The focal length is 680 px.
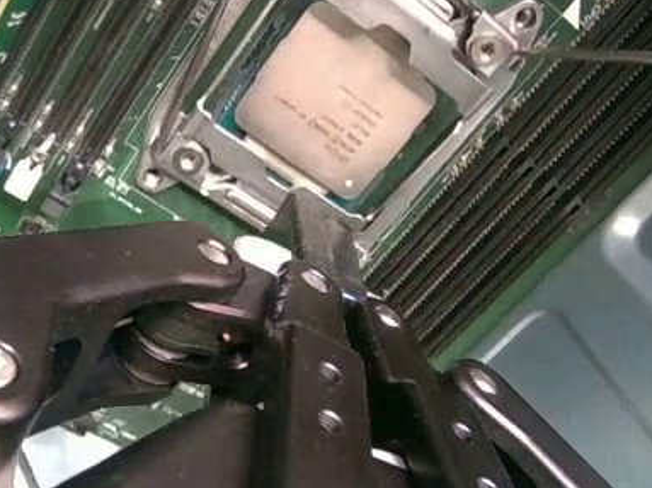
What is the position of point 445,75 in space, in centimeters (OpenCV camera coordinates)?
(3.1, -4.5, 18.6)

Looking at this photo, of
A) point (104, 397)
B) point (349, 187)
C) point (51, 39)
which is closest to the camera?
point (104, 397)

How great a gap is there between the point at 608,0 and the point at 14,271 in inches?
6.73

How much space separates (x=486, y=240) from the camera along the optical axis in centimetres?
21.5

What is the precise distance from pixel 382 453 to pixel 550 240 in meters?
0.14

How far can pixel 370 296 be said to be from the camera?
0.14 metres

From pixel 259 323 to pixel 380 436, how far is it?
0.03m

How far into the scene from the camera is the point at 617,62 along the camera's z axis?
7.66 inches

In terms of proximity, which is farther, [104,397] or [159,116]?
[159,116]

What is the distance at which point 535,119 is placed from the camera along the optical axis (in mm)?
199

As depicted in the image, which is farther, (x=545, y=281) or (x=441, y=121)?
(x=545, y=281)

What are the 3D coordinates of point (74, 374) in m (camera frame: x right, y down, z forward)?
(-0.036, 0.019, 0.092)

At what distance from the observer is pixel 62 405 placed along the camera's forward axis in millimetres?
94

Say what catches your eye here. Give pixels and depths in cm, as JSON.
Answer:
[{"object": "cpu", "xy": [334, 97], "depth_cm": 18.3}]

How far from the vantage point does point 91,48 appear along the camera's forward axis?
0.17 meters

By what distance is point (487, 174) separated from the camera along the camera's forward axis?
0.20 meters

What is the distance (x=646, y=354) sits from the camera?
0.592ft

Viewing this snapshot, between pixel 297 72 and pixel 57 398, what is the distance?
114 millimetres
